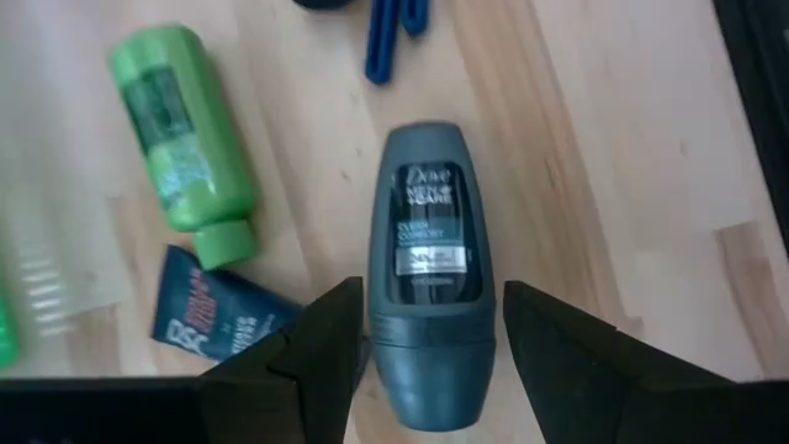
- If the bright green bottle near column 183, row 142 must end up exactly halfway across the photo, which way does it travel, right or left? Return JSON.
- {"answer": "right"}
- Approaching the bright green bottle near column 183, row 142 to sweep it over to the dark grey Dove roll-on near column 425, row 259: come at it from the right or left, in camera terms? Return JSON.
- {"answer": "left"}
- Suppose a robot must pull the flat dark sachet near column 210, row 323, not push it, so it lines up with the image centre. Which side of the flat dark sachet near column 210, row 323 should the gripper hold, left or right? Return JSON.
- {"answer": "right"}
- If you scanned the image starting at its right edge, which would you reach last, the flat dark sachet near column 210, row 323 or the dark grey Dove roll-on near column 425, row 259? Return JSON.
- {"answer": "the flat dark sachet"}
